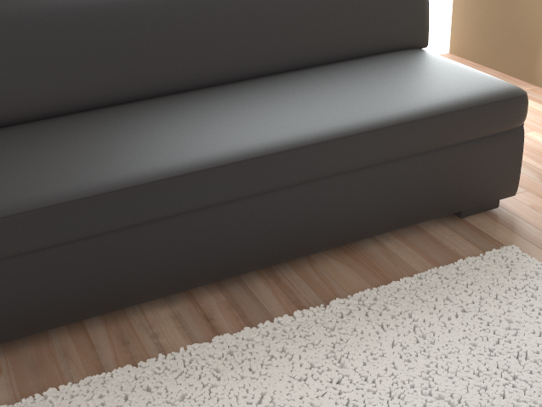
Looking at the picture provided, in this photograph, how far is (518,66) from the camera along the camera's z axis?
3.97 m

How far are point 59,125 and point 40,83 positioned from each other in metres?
0.16

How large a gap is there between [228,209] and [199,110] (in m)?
0.40

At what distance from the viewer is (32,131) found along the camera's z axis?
231 cm

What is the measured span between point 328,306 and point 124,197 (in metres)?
0.68

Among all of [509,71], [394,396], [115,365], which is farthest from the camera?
[509,71]

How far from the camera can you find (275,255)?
2364 mm

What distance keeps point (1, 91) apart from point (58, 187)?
1.85 ft

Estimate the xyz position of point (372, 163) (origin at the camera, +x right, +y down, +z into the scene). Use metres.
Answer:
(0.31, -0.12, 2.35)

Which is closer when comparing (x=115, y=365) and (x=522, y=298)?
(x=115, y=365)

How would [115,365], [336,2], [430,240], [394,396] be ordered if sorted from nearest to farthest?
1. [394,396]
2. [115,365]
3. [430,240]
4. [336,2]

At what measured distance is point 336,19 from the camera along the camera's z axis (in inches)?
110

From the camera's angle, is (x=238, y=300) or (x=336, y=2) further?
(x=336, y=2)

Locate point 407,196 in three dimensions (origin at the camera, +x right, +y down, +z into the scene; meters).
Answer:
(0.44, -0.03, 2.51)

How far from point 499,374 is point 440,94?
94 centimetres

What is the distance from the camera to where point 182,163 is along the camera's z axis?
2091mm

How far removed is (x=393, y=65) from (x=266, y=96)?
55 cm

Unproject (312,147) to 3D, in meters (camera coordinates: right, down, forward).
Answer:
(0.12, -0.17, 2.22)

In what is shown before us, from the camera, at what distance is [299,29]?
9.00 feet

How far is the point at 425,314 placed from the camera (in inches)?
85.8

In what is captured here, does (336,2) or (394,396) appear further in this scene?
(336,2)

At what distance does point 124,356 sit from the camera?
6.88 ft

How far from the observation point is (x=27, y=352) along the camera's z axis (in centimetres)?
211
